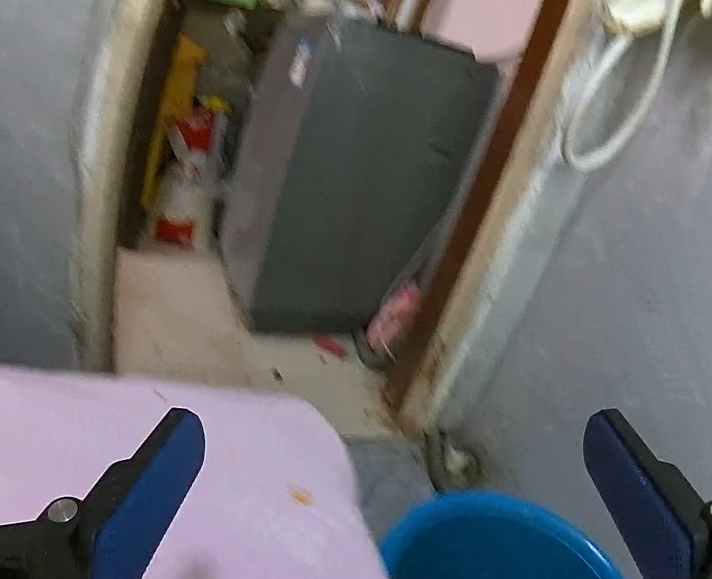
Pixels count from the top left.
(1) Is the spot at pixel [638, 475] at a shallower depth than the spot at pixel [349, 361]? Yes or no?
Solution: yes
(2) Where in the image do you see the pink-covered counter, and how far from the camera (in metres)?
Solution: [255, 562], 0.185m
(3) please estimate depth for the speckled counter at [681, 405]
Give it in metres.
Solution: I don't see the speckled counter anywhere in the frame.
